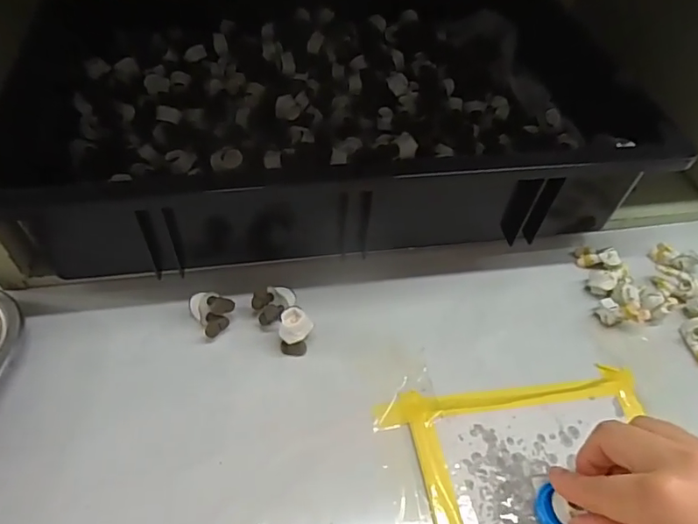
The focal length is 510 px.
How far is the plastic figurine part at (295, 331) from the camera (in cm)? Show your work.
Edges: (295, 306), (295, 356)
Actual span ≈ 3.3 cm
Apparent span = 356 − 306 = 50 px
Distance from the camera = focal length × actual span / apparent span = 510 × 3.3 / 50 = 33.7 cm
